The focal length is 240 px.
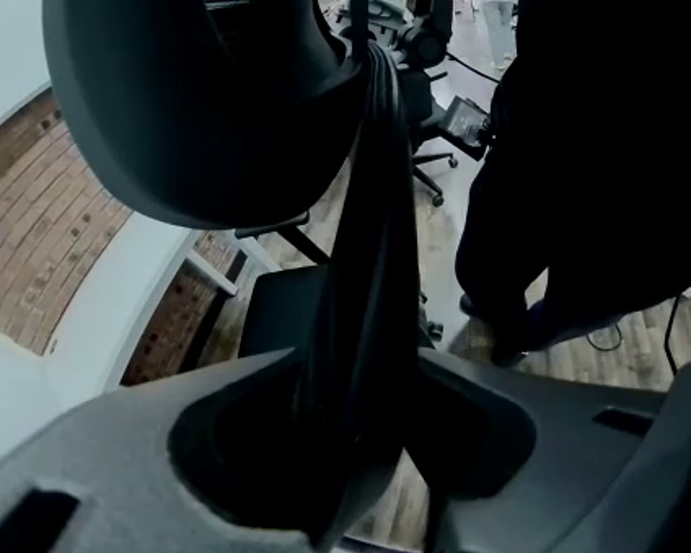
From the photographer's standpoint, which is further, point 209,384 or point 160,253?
point 160,253

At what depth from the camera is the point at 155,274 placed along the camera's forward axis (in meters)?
0.59

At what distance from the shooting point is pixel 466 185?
1.36 metres

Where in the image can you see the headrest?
[202, 28]

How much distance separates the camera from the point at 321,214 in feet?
5.44

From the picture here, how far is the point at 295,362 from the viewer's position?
104 mm

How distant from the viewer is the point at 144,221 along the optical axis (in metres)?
0.82

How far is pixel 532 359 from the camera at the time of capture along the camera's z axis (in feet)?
2.69

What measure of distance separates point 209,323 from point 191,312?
0.15m

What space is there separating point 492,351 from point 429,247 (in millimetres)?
585

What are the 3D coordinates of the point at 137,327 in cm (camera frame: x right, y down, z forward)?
(-55.1, 15.8, 55.6)

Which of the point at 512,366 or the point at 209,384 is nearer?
the point at 209,384

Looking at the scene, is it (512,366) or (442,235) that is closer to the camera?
(512,366)

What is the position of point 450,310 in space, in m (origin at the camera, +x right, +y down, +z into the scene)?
(0.468, 0.164, 1.071)

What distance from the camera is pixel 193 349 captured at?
131.6cm

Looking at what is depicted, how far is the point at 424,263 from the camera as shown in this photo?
120.7 centimetres

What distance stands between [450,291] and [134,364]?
5.154ft

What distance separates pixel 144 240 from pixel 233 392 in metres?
0.94
